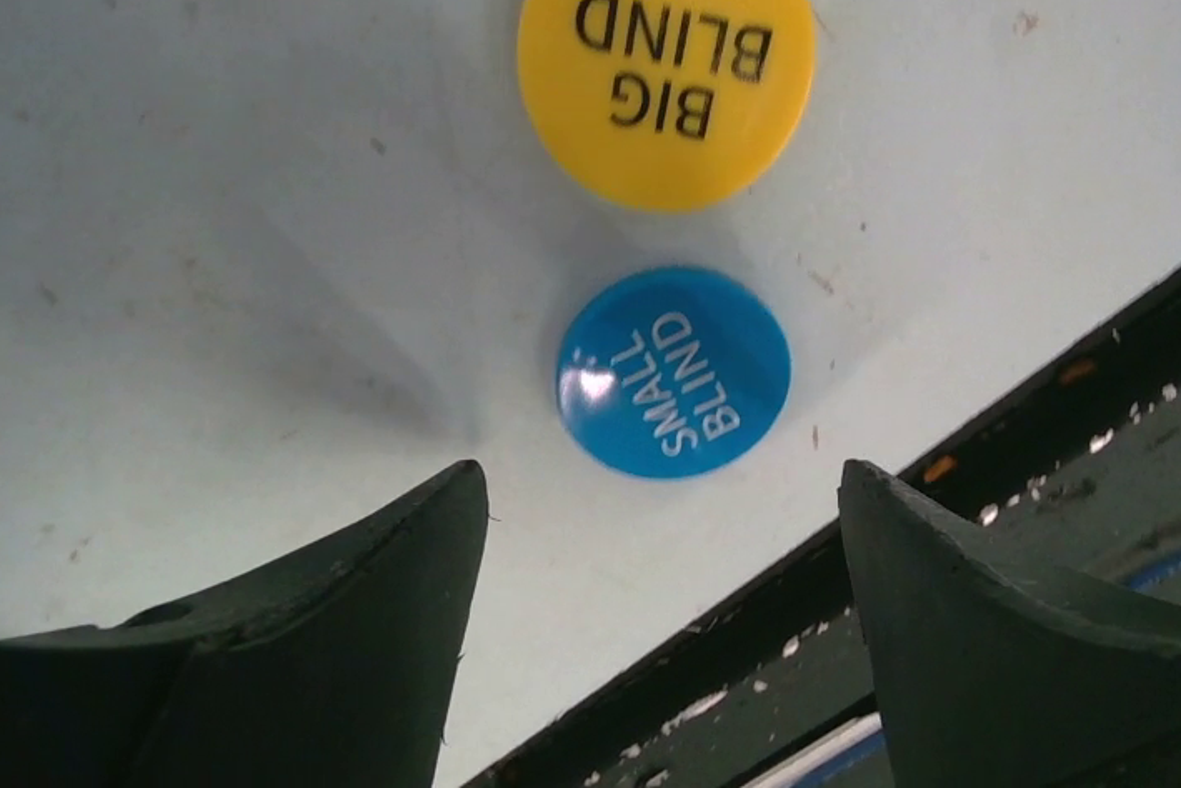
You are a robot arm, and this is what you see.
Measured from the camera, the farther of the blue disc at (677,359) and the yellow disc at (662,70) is the blue disc.
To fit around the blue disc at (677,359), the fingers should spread 0.049 m.
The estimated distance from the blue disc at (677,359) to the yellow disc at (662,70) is 0.055 m.
